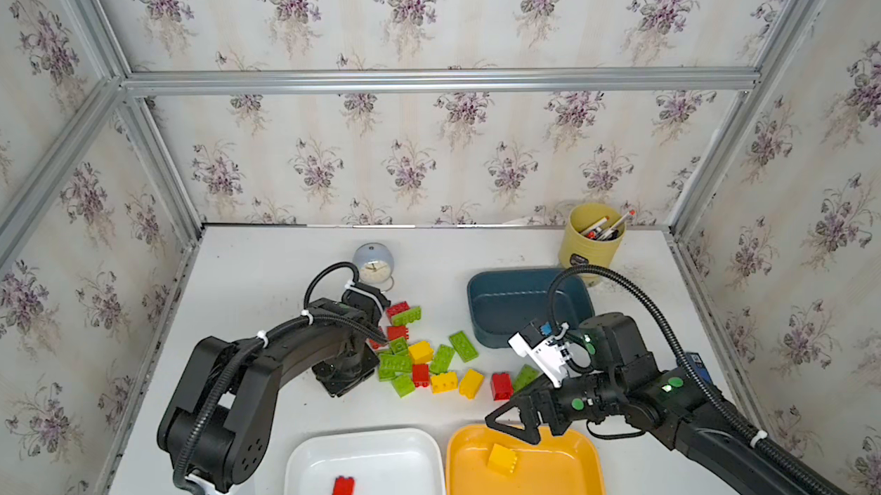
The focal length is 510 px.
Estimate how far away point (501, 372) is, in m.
0.97
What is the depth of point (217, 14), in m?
0.94
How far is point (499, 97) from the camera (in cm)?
107.4
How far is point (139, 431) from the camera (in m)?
0.92
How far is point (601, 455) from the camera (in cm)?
88.7
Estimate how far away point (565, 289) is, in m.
1.10
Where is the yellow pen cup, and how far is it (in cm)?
(593, 232), 109.8 cm
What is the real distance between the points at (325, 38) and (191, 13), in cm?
24.3
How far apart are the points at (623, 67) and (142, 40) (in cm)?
92.6
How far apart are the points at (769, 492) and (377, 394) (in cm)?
63.9
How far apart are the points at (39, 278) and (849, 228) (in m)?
1.27
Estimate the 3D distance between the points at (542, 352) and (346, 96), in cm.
68.0
